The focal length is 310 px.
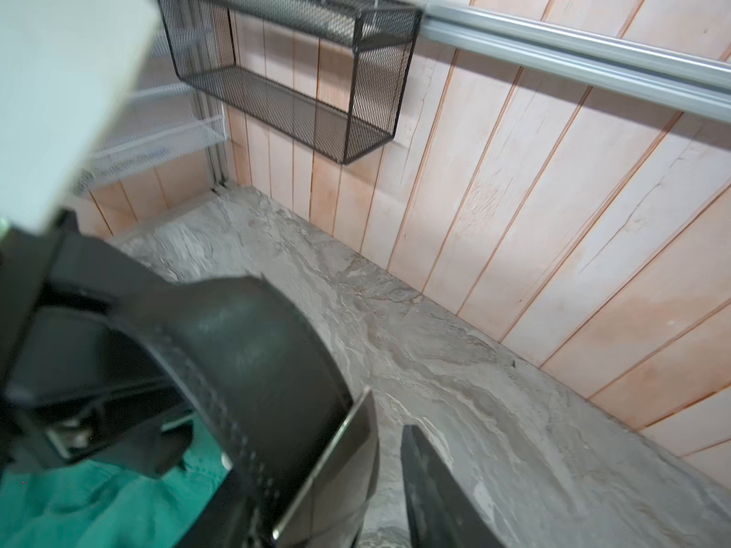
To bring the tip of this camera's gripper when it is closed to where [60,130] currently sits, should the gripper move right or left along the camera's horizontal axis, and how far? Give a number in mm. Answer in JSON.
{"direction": "left", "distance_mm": 36}

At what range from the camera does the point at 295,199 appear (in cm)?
66.2

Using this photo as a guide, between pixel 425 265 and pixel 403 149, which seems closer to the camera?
pixel 403 149

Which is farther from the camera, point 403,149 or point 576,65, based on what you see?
point 403,149

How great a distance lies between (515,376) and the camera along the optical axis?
1.618 ft

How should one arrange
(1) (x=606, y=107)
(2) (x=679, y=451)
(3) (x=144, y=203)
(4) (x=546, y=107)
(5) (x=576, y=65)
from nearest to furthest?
(5) (x=576, y=65)
(1) (x=606, y=107)
(4) (x=546, y=107)
(2) (x=679, y=451)
(3) (x=144, y=203)

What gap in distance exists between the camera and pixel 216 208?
0.656 metres

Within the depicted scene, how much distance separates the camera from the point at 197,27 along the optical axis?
1.470 feet

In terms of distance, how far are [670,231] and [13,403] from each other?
49.9cm

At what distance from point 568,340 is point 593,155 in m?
0.244

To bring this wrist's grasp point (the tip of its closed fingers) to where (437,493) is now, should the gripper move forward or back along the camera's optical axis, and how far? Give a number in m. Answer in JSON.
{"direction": "back", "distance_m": 0.025}

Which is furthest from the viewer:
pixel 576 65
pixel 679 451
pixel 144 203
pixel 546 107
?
pixel 144 203

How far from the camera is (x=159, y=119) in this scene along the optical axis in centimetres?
53.2

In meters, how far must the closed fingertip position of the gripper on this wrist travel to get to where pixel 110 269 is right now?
0.087

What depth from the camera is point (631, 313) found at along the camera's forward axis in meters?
0.409

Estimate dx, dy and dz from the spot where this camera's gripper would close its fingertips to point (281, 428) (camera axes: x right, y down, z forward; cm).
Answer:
(-1.2, -1.7, -2.8)

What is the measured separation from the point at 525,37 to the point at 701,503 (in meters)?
0.553

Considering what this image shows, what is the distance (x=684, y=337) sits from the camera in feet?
1.272

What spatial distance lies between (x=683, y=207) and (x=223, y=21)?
2.145 ft

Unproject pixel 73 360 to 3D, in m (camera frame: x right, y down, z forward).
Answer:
(-0.070, 0.019, 0.068)

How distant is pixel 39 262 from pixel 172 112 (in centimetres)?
61.1

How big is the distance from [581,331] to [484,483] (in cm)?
23.5

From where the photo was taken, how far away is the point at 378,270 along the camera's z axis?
23.78 inches

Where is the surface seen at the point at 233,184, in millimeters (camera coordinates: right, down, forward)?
(-324, -205, 722)

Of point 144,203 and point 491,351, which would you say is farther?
point 144,203

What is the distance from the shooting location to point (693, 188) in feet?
1.078

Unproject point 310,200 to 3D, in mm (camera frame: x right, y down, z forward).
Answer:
(-118, -146, 638)
